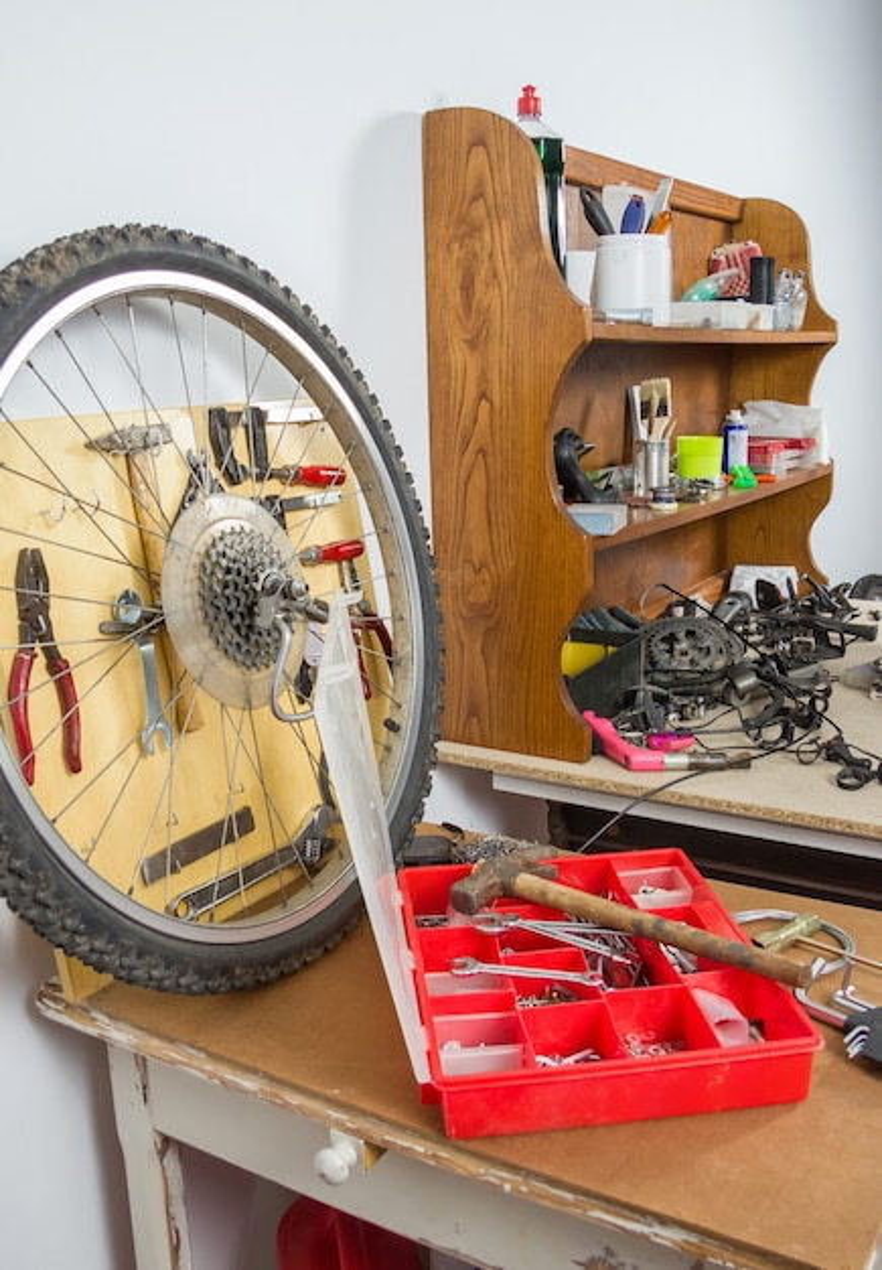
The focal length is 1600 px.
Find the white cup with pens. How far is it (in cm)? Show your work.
Location: (631, 256)
Edge pixels: (625, 187), (637, 321)
Apparent size = √((637 − 625)² + (321 − 187)²) = 135 px
True size ≈ 16.8 cm
Distance = focal length × true size / apparent size = 1600 × 16.8 / 135 = 199.1 cm
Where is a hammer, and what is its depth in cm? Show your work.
Location: (609, 911)
Edge pixels: (475, 871), (807, 976)
Apparent size = √((807 − 475)² + (976 − 871)²) = 348 px
True size ≈ 30.0 cm
Distance = focal length × true size / apparent size = 1600 × 30.0 / 348 = 137.9 cm
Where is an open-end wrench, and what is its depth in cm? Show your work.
Location: (554, 932)
Edge pixels: (475, 915), (635, 952)
Apparent size = √((635 − 475)² + (952 − 915)²) = 164 px
True size ≈ 14.3 cm
Distance = focal length × true size / apparent size = 1600 × 14.3 / 164 = 139.5 cm
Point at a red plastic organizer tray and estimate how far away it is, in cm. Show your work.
Location: (593, 1019)
Edge pixels: (418, 986), (820, 1039)
Apparent size = √((820 − 418)² + (1039 − 986)²) = 405 px
True size ≈ 32.5 cm
Distance = focal length × true size / apparent size = 1600 × 32.5 / 405 = 128.4 cm
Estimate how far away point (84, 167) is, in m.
1.41
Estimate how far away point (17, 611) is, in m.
1.31
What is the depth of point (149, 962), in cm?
130.2
